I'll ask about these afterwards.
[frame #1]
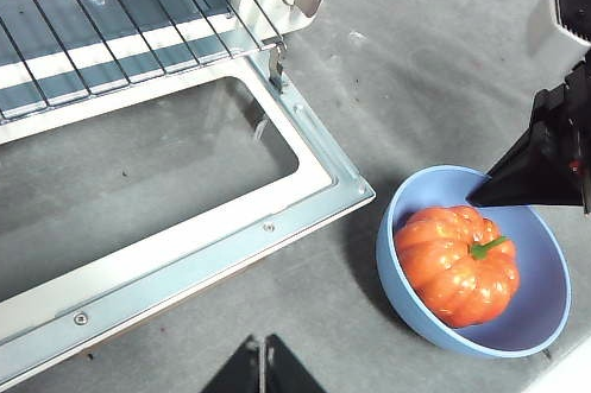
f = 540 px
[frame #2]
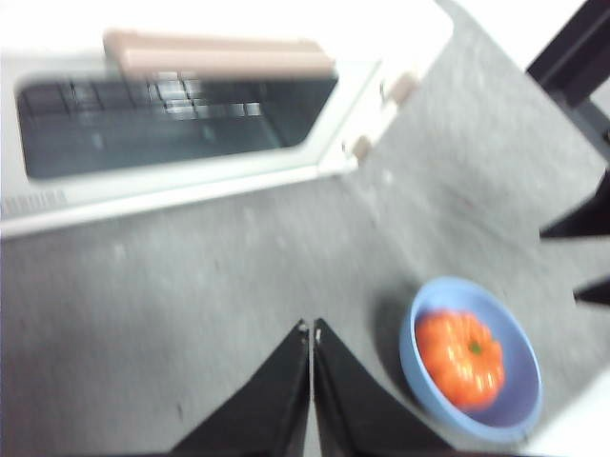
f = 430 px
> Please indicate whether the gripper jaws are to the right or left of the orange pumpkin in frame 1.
Left.
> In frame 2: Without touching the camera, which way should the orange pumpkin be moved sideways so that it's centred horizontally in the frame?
Left.
